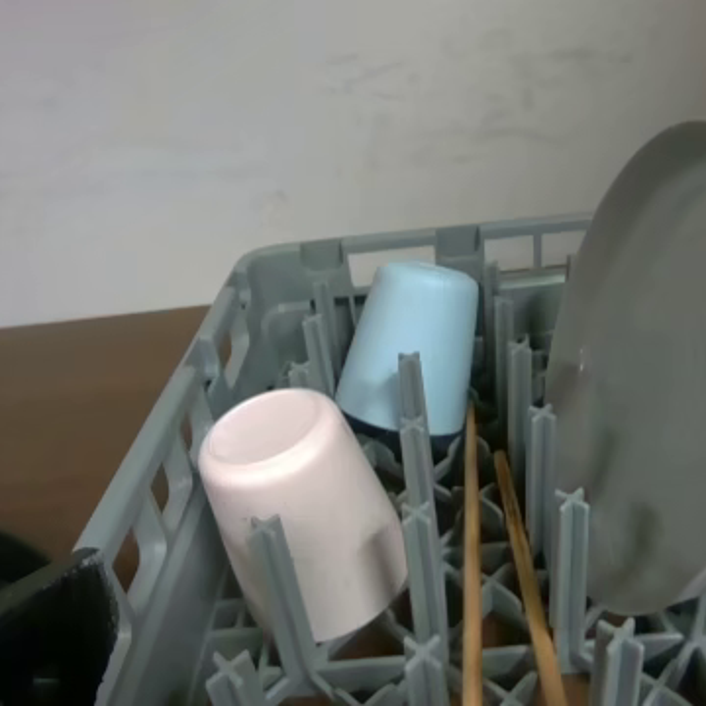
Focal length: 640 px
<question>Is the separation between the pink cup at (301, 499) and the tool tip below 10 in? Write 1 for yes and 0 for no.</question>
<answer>1</answer>
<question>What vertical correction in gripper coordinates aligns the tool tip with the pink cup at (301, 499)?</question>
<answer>down 3.0 in</answer>
